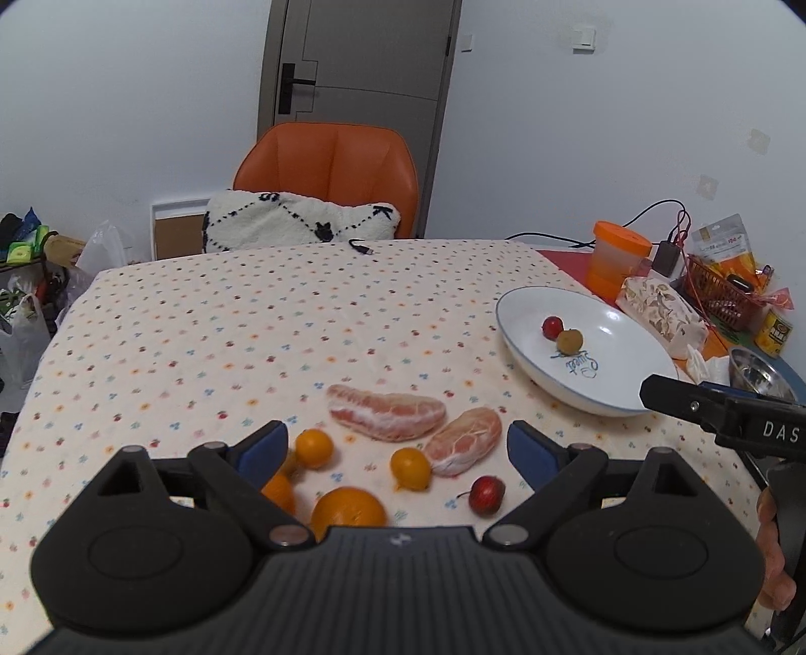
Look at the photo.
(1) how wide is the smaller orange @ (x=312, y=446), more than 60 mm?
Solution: no
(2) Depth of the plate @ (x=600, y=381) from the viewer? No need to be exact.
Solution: approx. 335 mm
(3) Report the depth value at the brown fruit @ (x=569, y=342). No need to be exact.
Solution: approx. 355 mm
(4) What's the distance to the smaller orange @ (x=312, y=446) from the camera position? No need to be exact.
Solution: approx. 216 mm
